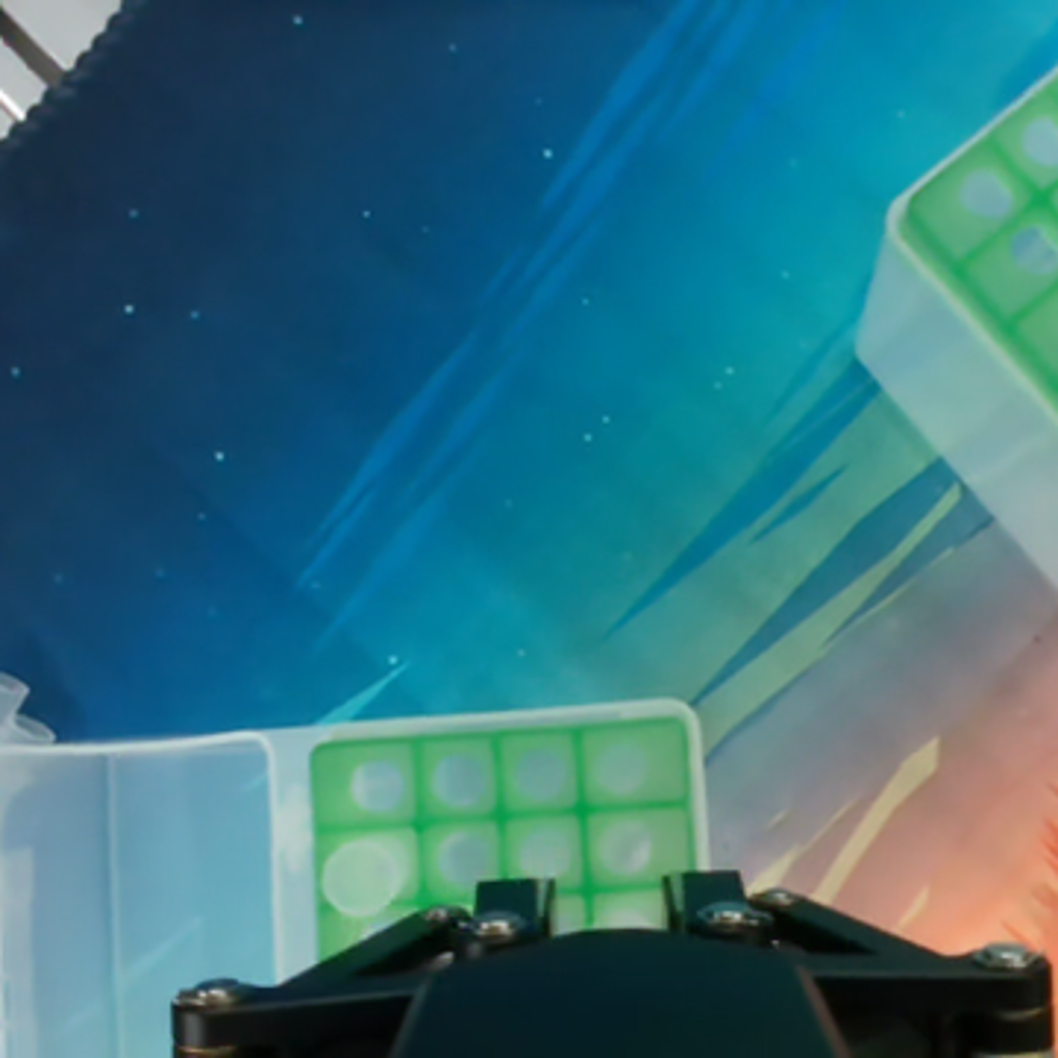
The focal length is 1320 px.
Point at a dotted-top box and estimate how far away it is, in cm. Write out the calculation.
Pixel: (518, 803)
Edges: (315, 845), (701, 808)
Size in pixels = √((701 - 315)² + (845 - 808)²) = 388 px
True size ≈ 8.4 cm
Depth = focal length · true size / size in pixels = 1320 · 8.4 / 388 = 28.6 cm
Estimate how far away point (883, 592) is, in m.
0.420
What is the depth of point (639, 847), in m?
0.285
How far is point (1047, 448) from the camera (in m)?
0.316
